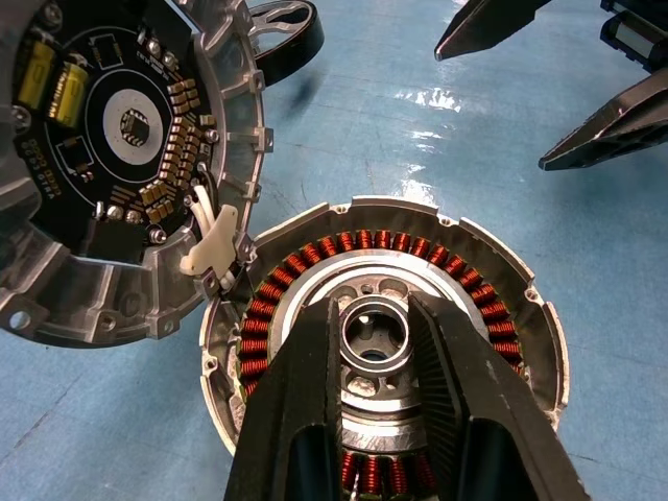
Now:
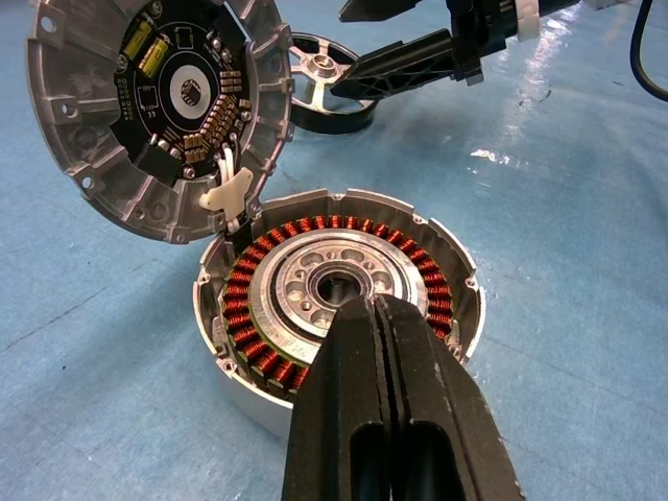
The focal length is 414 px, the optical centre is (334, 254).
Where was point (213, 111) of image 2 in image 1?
[170, 143]
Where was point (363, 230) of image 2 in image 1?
[383, 246]
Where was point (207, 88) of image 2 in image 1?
[155, 114]
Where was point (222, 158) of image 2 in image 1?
[195, 200]
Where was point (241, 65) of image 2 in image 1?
[193, 69]
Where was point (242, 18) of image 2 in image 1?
[182, 3]
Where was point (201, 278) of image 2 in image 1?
[207, 363]
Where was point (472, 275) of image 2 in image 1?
[530, 284]
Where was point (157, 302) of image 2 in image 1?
[149, 382]
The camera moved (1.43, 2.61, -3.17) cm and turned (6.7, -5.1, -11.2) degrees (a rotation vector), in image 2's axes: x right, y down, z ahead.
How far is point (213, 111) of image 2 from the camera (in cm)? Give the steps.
Match in image 1: (170, 143)
Lens distortion: small
With the camera's turn undone = (170, 143) rotated by (-6.7, 5.1, 11.2) degrees = (233, 171)
Parallax in y = 171 - 111 = 60 px
Pixels from centre = 171 - 254 = -83 px
Depth = (focal length * move down - pixels from centre * move ahead) / parallax = (414 * 2.61 - (-83) * (-3.17)) / 60 = (1080.54 - 263.11) / 60 = 817.43 / 60 = 13.6 cm
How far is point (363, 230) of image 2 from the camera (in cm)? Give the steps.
Match in image 1: (383, 246)
Lens distortion: small
With the camera's turn undone = (383, 246) rotated by (-6.7, 5.1, 11.2) degrees = (417, 308)
Parallax in y = 308 - 230 = 78 px
Pixels from centre = 308 - 254 = 54 px
Depth = (focal length * move down - pixels from centre * move ahead) / parallax = (414 * 2.61 - 54 * (-3.17)) / 78 = (1080.54 - (-171.18)) / 78 = 1251.72 / 78 = 16.0 cm
